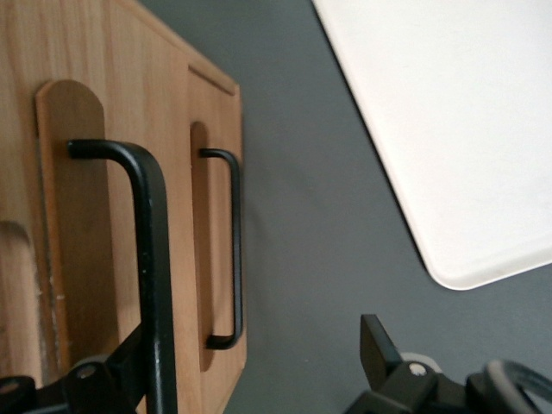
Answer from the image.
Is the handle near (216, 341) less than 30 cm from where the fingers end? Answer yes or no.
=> yes
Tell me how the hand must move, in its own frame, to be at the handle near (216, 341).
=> left 4.6 cm, down 7.7 cm, forward 12.0 cm
